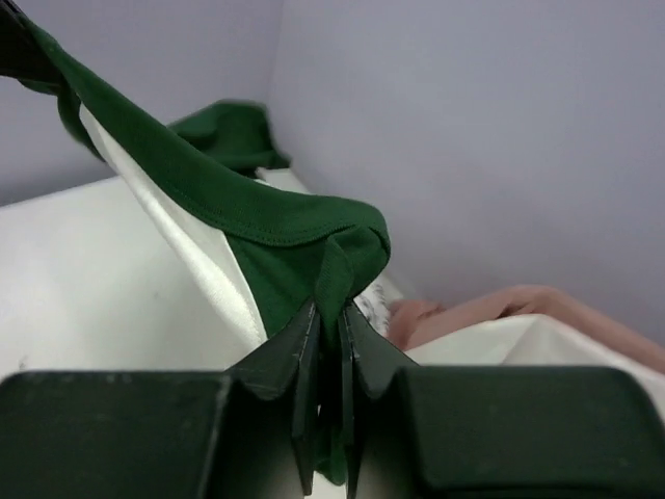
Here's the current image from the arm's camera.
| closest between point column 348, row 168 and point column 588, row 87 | Point column 588, row 87. |
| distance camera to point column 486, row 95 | 53.1 cm. |
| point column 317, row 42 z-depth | 72.6 cm. |
